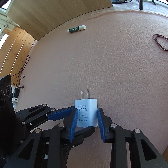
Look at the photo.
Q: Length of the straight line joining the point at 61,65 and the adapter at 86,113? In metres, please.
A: roughly 0.158 m
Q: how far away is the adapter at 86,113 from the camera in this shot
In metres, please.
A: roughly 0.113 m
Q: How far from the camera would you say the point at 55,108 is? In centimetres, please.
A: roughly 18.7 cm
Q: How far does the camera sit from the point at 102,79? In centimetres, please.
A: roughly 14.4 cm
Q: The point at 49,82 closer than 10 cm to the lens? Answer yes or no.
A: no
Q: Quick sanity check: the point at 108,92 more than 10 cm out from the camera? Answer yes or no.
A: yes
